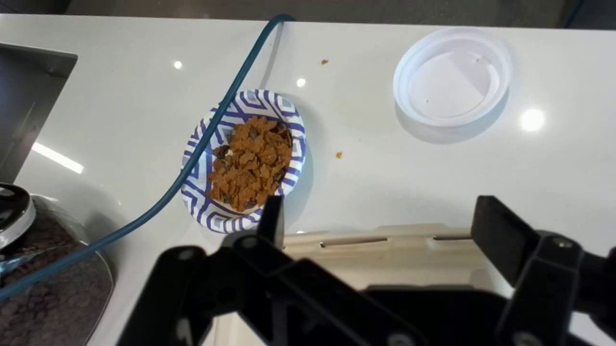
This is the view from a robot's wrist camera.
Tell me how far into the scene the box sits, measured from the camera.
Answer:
It's about 235mm away.
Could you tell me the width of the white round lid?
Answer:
About 92mm.
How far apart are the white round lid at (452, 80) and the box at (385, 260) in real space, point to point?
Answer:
They're about 174mm apart.
